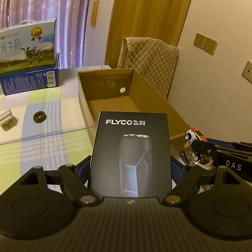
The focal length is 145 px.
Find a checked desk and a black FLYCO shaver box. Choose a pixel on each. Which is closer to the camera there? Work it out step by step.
Checked desk: at (61, 135), depth ≈ 40.4 cm
Black FLYCO shaver box: at (131, 155), depth ≈ 13.4 cm
Comparison: 13.4 < 40.4
Closer to the camera: black FLYCO shaver box
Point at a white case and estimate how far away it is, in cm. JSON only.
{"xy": [6, 118], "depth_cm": 33.8}
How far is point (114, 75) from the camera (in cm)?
50.5
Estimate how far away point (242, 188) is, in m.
0.056
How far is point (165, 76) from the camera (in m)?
0.958
